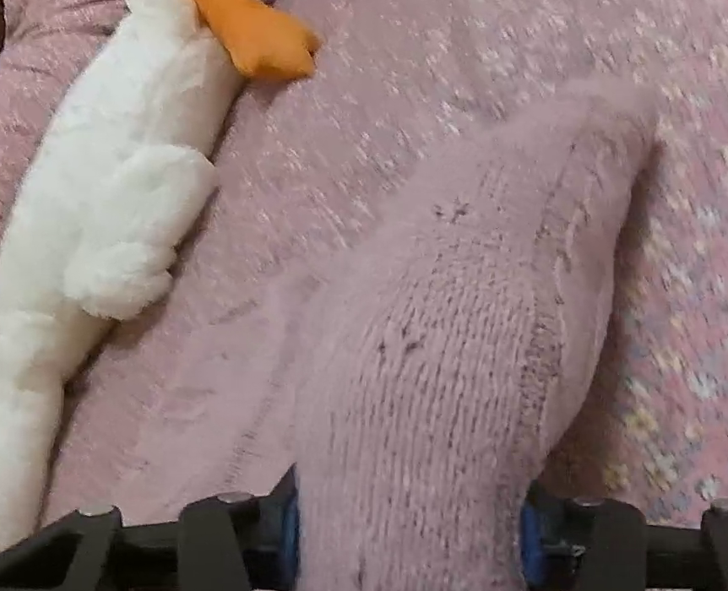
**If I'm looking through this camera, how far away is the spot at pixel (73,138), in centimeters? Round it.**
Maybe 60 centimeters.

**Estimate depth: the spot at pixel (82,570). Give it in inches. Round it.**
3 inches or so.

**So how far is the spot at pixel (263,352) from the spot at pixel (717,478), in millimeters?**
Around 272 millimeters.

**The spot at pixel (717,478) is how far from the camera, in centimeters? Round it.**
About 15 centimeters.

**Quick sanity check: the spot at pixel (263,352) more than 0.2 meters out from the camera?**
yes

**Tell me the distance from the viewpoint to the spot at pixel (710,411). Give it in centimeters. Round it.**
Close to 16 centimeters.

